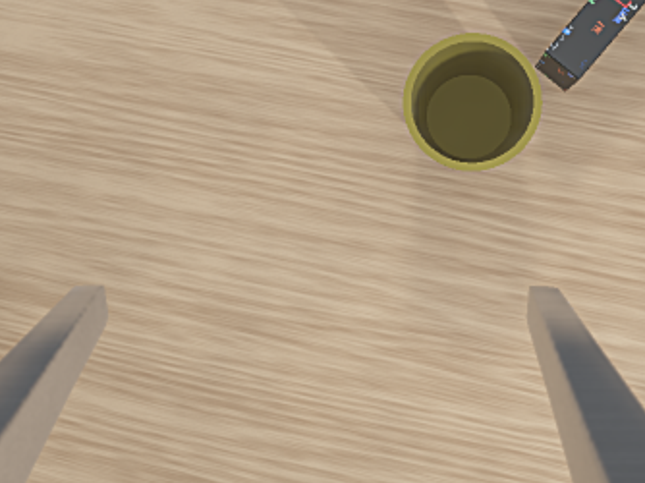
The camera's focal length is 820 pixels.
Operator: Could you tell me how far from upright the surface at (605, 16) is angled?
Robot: 90 degrees
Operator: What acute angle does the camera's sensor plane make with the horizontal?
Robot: 10 degrees
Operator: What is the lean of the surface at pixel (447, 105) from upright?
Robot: 90 degrees
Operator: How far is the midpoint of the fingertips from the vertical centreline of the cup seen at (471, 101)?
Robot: 6.6cm
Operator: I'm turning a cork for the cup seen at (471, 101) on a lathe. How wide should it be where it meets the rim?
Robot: 5.7cm
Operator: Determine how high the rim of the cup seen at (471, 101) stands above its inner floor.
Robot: 8.4cm
